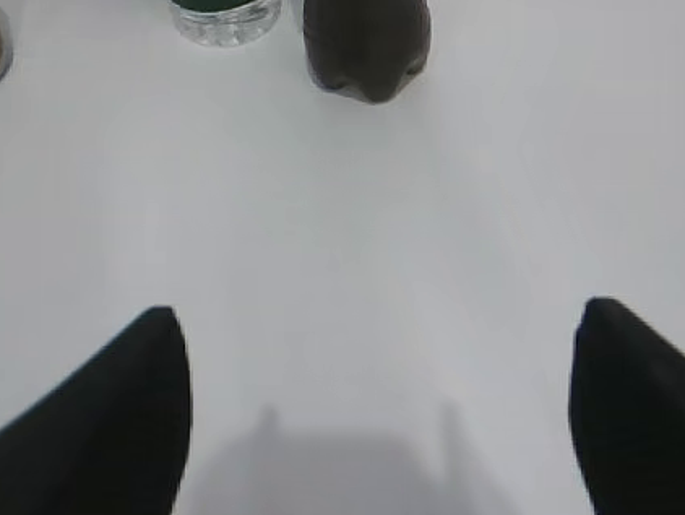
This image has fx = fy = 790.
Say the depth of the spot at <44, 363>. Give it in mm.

317 millimeters

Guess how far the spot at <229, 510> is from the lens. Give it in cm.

28.1 centimeters

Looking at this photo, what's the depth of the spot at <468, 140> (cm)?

35.6 centimeters

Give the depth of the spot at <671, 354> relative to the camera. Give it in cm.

9.8 centimeters

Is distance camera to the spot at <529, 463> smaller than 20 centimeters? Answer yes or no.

no

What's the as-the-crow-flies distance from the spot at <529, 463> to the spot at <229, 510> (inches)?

4.1 inches

